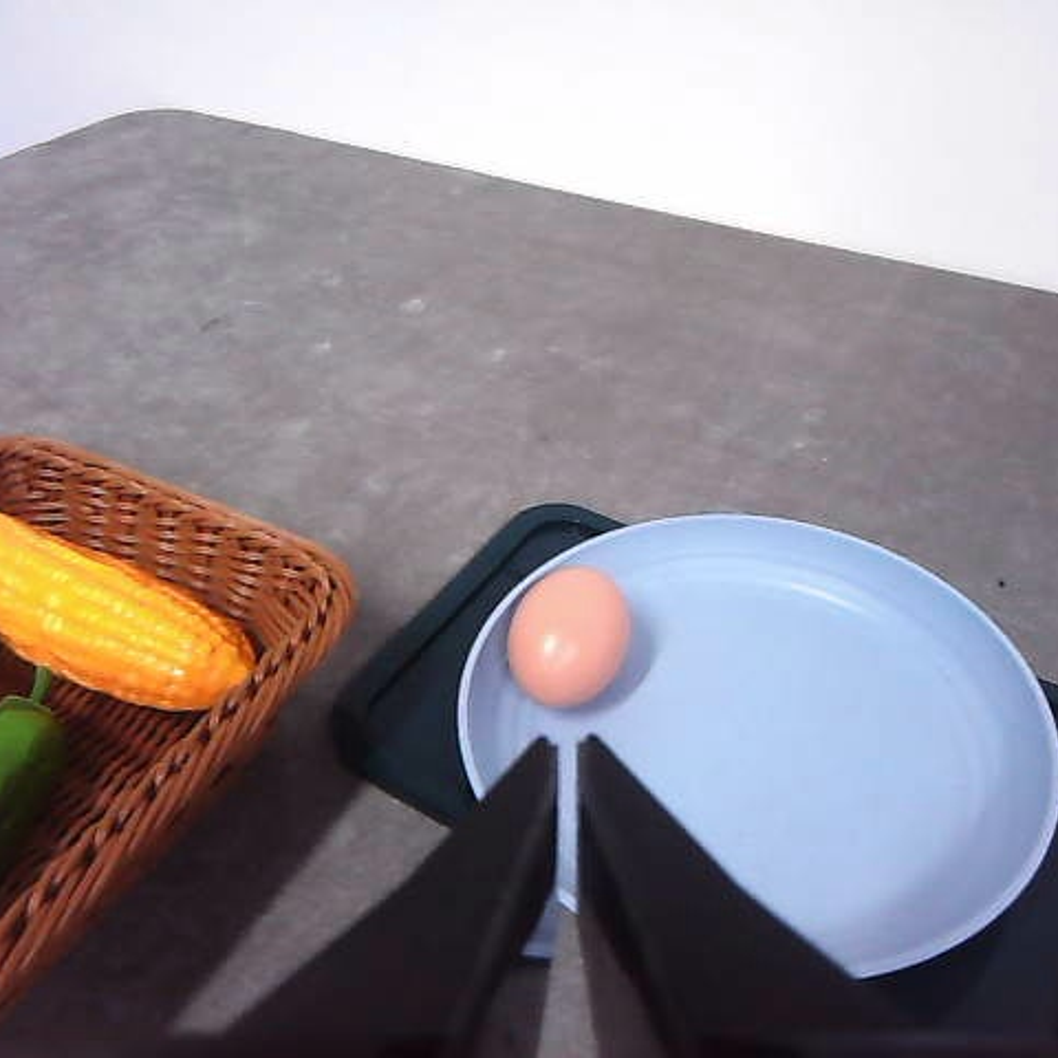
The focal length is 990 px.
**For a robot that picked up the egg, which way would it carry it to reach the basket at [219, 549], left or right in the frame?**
left

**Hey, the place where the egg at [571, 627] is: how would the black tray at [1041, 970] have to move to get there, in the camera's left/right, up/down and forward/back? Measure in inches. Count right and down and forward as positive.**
[-5.5, -3.8, 2.0]

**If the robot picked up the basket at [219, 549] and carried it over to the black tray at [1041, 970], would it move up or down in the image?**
down

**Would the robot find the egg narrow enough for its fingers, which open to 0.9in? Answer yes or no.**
No

